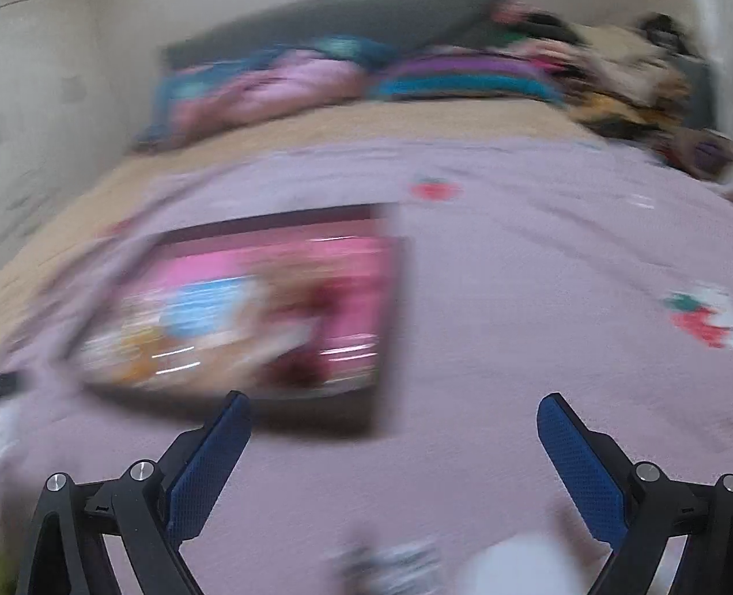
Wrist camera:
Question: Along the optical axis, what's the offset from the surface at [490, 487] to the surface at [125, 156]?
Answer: 209.5 cm

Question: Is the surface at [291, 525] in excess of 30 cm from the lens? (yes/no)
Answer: no

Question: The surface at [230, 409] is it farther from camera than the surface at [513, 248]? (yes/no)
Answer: no

